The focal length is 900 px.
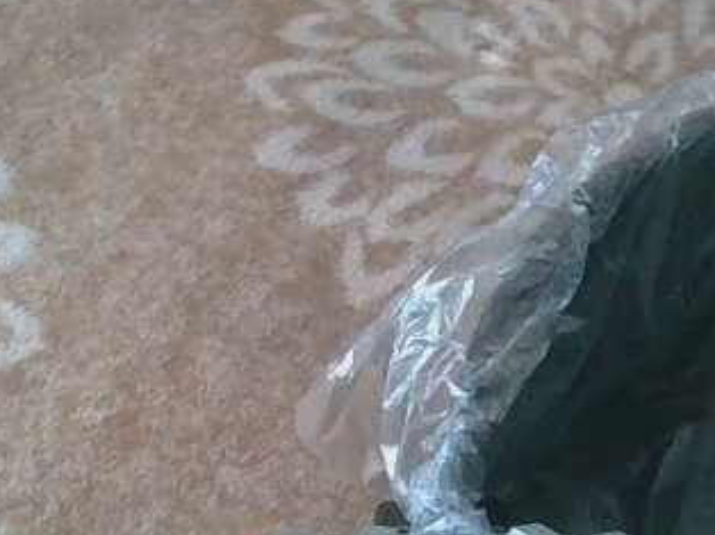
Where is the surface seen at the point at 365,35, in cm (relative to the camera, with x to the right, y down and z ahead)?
(0.6, -14.4, 56.9)

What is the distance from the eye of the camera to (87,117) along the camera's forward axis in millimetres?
521

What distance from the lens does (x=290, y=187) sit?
50.6 centimetres

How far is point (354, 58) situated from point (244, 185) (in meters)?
0.116

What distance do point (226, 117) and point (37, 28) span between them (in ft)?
0.429

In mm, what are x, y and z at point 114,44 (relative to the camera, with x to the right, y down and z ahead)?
(-144, -133, 551)

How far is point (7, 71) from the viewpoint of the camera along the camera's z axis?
21.03 inches

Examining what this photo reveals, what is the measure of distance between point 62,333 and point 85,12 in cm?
21.8

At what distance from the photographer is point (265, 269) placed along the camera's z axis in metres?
0.479

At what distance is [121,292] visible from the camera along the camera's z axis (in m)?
0.466

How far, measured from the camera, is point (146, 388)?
0.440m

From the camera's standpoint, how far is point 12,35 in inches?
21.59

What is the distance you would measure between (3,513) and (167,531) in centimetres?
7.4

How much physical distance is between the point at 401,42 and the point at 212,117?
130 millimetres

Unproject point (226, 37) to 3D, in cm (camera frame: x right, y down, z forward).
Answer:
(-7.9, -13.9, 56.0)

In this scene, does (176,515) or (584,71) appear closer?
(176,515)

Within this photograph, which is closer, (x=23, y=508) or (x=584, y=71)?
(x=23, y=508)

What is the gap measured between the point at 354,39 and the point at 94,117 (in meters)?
0.164

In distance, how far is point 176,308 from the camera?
463 millimetres

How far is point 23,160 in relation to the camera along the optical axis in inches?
19.82
